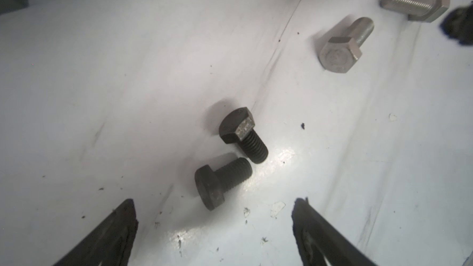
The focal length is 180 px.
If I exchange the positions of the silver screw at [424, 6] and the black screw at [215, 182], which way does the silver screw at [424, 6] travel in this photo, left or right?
left
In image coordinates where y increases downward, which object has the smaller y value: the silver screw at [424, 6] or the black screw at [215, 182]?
the silver screw
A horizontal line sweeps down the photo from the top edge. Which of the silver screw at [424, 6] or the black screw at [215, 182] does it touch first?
the silver screw
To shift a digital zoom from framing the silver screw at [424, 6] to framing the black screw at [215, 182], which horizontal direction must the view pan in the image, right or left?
left
